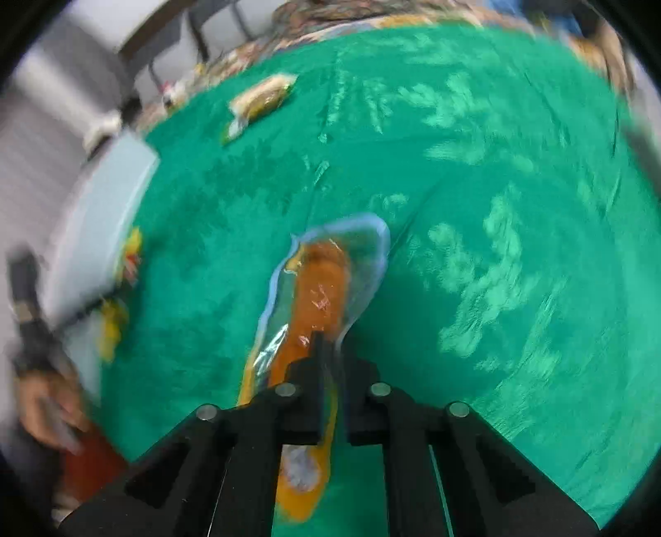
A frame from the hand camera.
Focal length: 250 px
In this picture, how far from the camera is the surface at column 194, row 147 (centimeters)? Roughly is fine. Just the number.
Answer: 30
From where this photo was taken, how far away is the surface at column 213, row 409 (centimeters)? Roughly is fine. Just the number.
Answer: 6
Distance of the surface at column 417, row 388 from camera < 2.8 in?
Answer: no
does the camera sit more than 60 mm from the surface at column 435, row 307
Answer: yes
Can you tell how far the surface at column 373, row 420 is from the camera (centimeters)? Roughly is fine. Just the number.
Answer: 7
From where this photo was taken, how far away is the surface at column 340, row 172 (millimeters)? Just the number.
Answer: 178
